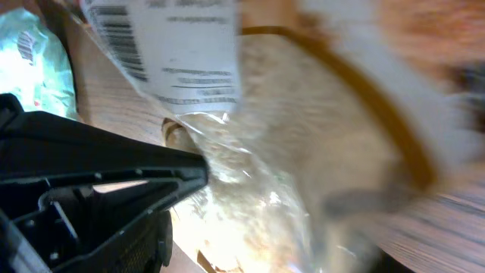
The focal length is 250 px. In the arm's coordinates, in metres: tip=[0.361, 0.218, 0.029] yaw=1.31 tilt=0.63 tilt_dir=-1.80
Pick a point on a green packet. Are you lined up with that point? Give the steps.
Green packet: pixel (35, 73)
Going straight down, the gripper lands at: (271, 193)
Error right in the picture ≈ -0.221 m
Error up in the picture ≈ 0.030 m
Picture right, in the arm's axes = (cos(yaw), sin(yaw)) = (cos(1.31), sin(1.31)) = (0.258, 0.966)
Picture up, in the arm's axes = (-sin(yaw), cos(yaw)) = (-0.966, 0.258)
Move = error right × picture right + error up × picture up = -0.221 × (0.258, 0.966) + 0.030 × (-0.966, 0.258) = (-0.086, -0.206) m
New position = tip + move = (0.361, 0.218) + (-0.086, -0.206) = (0.275, 0.012) m
Length of the move = √((-0.086)² + (-0.206)²) = 0.223 m
Lined up (within 0.02 m)? 0.223 ≥ 0.02, so no
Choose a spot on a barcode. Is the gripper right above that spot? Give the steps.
Barcode: pixel (26, 41)
Going straight down, the gripper lands at: (271, 193)
Error right in the picture ≈ -0.218 m
Error up in the picture ≈ 0.056 m
Picture right, in the arm's axes = (cos(yaw), sin(yaw)) = (cos(1.31), sin(1.31)) = (0.258, 0.966)
Picture up, in the arm's axes = (-sin(yaw), cos(yaw)) = (-0.966, 0.258)
Move = error right × picture right + error up × picture up = -0.218 × (0.258, 0.966) + 0.056 × (-0.966, 0.258) = (-0.110, -0.196) m
New position = tip + move = (0.361, 0.218) + (-0.110, -0.196) = (0.251, 0.022) m
Length of the move = √((-0.110)² + (-0.196)²) = 0.225 m
Lined up (within 0.02 m)? 0.225 ≥ 0.02, so no
